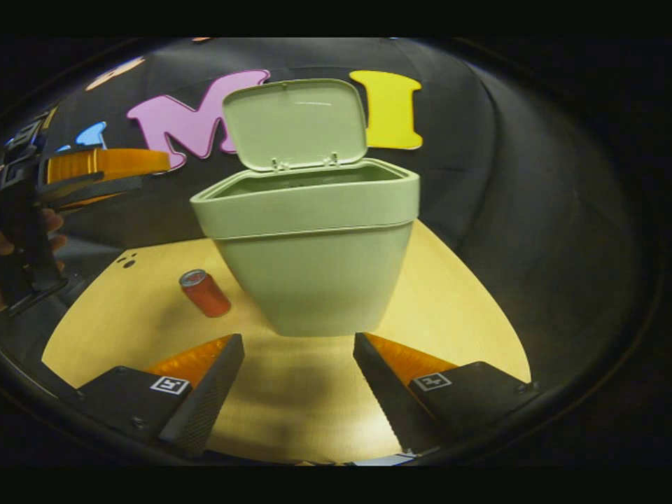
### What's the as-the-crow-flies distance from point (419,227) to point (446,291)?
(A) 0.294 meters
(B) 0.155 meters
A

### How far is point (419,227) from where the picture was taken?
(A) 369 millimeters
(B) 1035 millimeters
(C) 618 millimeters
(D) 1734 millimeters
C

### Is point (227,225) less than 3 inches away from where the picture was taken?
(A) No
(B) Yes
A

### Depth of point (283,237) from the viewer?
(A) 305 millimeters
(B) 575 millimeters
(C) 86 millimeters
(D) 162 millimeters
D

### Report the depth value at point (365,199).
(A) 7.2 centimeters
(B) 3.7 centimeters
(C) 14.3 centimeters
C

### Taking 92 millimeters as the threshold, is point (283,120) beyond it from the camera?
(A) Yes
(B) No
A

